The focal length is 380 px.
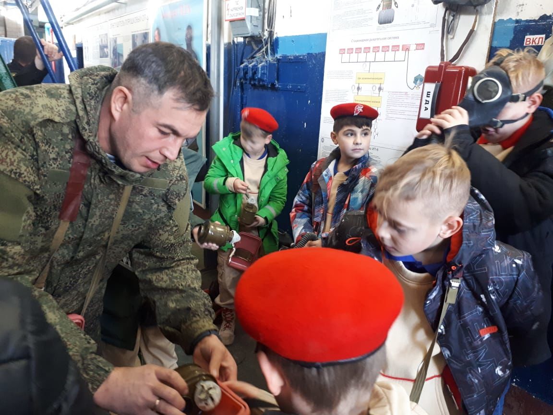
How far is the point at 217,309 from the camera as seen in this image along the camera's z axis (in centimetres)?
308

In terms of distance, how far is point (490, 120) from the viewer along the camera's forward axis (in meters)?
1.47

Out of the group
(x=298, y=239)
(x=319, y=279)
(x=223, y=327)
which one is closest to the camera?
(x=319, y=279)

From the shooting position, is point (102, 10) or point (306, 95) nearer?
point (306, 95)

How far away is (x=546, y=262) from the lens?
148cm

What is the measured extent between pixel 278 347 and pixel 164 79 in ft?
2.97

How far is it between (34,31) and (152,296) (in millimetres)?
2578

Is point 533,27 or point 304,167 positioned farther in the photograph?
point 304,167

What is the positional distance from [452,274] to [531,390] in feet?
4.46

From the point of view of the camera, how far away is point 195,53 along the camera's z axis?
4.21 m

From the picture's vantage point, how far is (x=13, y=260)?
111 centimetres

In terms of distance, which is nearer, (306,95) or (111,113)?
(111,113)

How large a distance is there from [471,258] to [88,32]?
8.18 m

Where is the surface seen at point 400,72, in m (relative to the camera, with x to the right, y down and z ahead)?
(0.78, -0.85, 2.40)

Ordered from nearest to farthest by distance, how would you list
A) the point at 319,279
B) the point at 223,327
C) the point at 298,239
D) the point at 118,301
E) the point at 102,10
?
1. the point at 319,279
2. the point at 118,301
3. the point at 298,239
4. the point at 223,327
5. the point at 102,10

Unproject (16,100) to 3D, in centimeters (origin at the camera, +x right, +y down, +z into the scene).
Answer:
(-77, -31, 113)

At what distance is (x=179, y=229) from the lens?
1.59 metres

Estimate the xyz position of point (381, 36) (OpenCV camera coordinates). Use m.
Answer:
(0.68, -1.11, 2.49)

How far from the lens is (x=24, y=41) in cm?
353

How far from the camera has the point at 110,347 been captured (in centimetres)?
176

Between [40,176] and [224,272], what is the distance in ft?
6.05

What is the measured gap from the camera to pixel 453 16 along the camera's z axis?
6.84 feet

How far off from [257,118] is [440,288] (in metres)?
1.92
